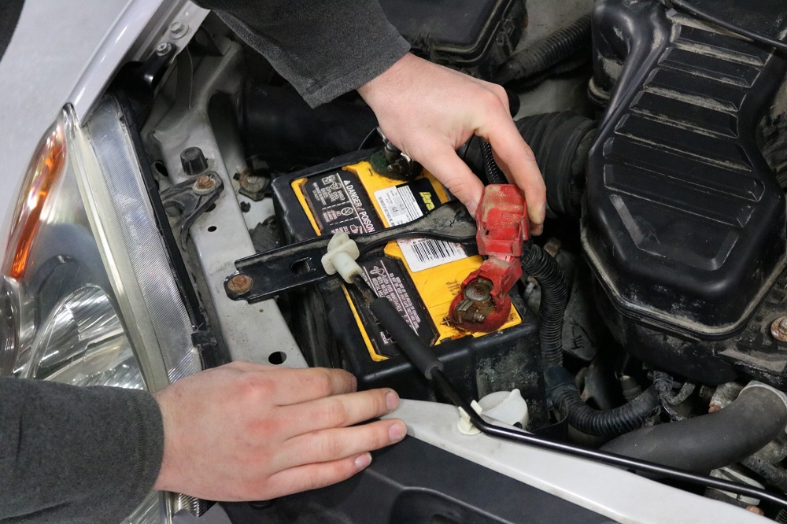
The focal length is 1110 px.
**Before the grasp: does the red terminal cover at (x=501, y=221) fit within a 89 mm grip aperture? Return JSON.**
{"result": true}

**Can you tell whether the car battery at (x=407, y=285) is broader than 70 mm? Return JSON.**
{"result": true}

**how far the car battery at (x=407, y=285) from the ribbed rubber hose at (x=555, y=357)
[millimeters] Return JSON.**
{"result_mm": 139}

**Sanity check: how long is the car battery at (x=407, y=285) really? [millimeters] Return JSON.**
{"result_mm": 272}

